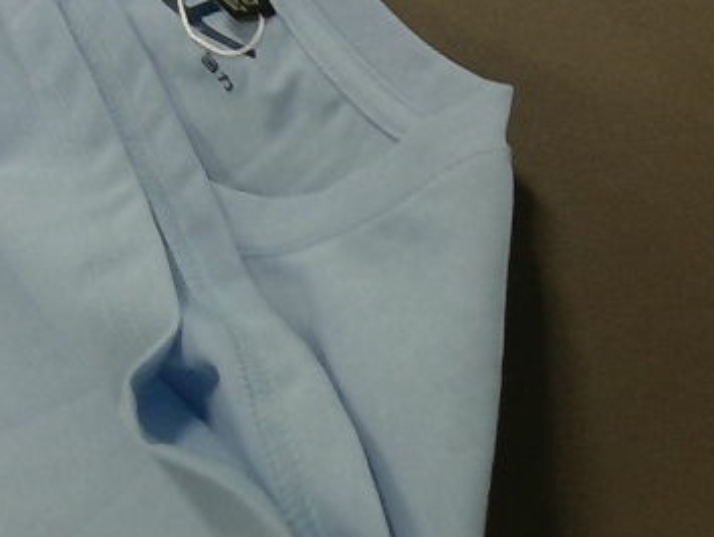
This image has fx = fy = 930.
Prompt: Find the distance between the spot at (45, 158) and the camera. Use a full sentence.
Response: In this image, the depth of the spot at (45, 158) is roughly 29.4 cm.

Prompt: Find the distance between the spot at (474, 519) and the camera. Use a full sentence.
Response: The camera is separated from the spot at (474, 519) by 20.4 cm.

Prompt: Tell me the distance from the viewpoint to the spot at (89, 59). Use a full sentence.
Response: The spot at (89, 59) is at a depth of 29.5 cm.

